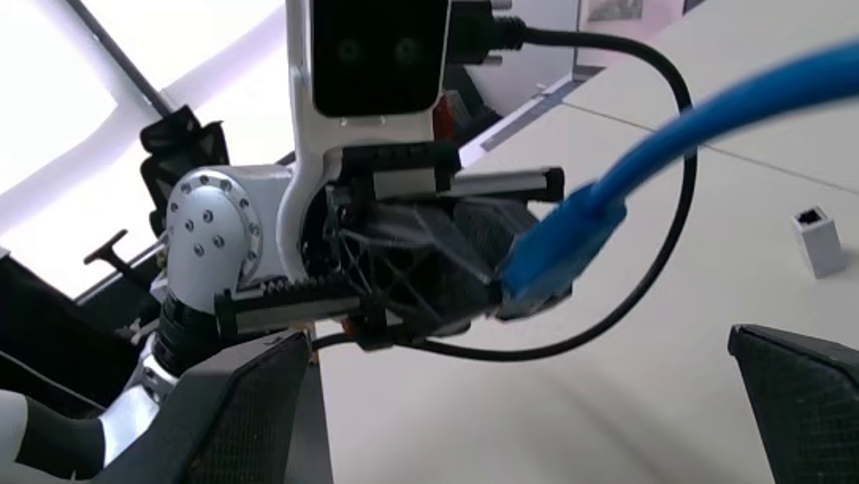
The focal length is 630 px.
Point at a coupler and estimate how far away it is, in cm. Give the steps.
Pixel: (815, 243)
Edges: (808, 209), (830, 274)
Span in the image = sqrt((830 - 808)**2 + (274 - 209)**2) = 69 px
Real span ~ 3.8 cm
Distance from the camera = focal length * real span / span in the image = 630 * 3.8 / 69 = 34.7 cm
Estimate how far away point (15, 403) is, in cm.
34.6
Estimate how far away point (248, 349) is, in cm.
8.8
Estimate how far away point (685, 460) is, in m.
0.303
